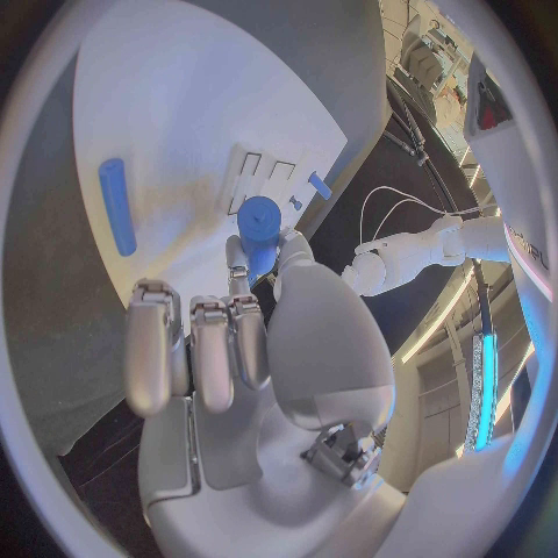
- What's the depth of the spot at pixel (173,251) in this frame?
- 136 millimetres
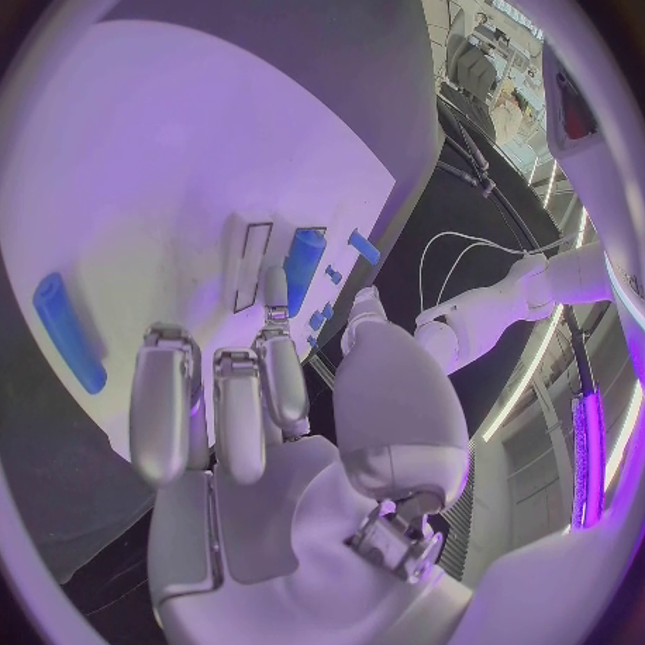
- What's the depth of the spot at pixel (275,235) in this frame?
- 117 millimetres
